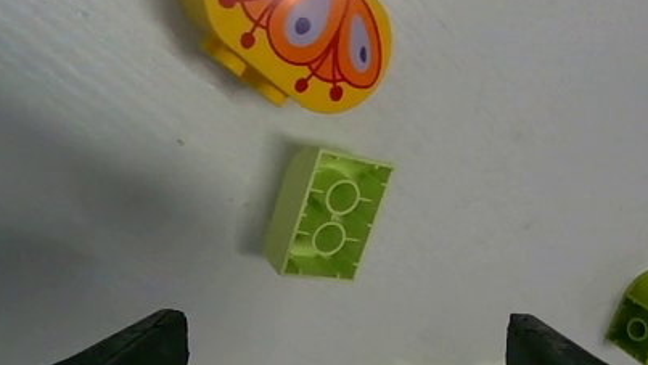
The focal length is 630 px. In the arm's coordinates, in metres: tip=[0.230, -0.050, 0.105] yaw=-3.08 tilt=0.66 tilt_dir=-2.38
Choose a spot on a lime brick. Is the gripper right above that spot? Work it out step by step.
Lime brick: at (328, 213)
Spot straight below the gripper: (215, 197)
Gap right in the image ≈ 0.034 m
Gap up in the image ≈ -0.007 m
Image right, in the arm's axes = (cos(yaw), sin(yaw)) = (cos(-3.08), sin(-3.08)) = (-0.998, -0.062)
Image up, in the arm's axes = (-sin(yaw), cos(yaw)) = (0.062, -0.998)
Move = gap right · image right + gap up · image up = 0.034 · (-0.998, -0.062) + (-0.007) · (0.062, -0.998) = (-0.034, 0.005) m
New position = tip + move = (0.230, -0.050) + (-0.034, 0.005) = (0.196, -0.045) m
Distance to move = √((-0.034)² + 0.005²) = 0.034 m
Lined up (within 0.02 m)? 0.034 ≥ 0.02, so no
